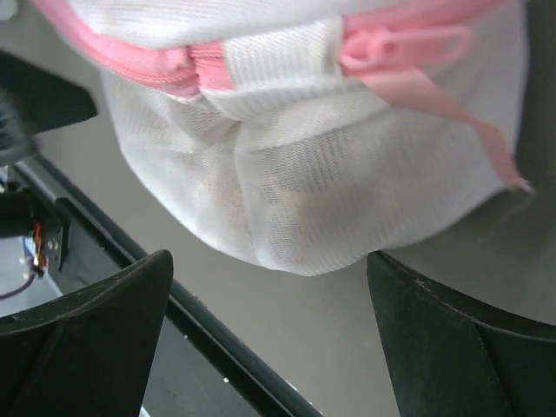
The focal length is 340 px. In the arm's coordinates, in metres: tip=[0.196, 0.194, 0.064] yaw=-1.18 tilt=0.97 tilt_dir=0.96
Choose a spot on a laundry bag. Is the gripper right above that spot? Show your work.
Laundry bag: pixel (314, 135)
Going straight down, the gripper lands at: (269, 257)
Offset right in the picture ≈ 0.033 m
Offset up in the picture ≈ 0.049 m
Picture right, in the arm's axes = (cos(yaw), sin(yaw)) = (cos(-1.18), sin(-1.18)) = (0.381, -0.925)
Picture up, in the arm's axes = (-sin(yaw), cos(yaw)) = (0.925, 0.381)
Move = offset right × picture right + offset up × picture up = 0.033 × (0.381, -0.925) + 0.049 × (0.925, 0.381) = (0.058, -0.012) m
Goal = tip + move = (0.196, 0.194) + (0.058, -0.012) = (0.254, 0.182) m
Length of the move = √(0.058² + (-0.012)²) = 0.059 m
Lined up (within 0.02 m)? 0.059 ≥ 0.02, so no
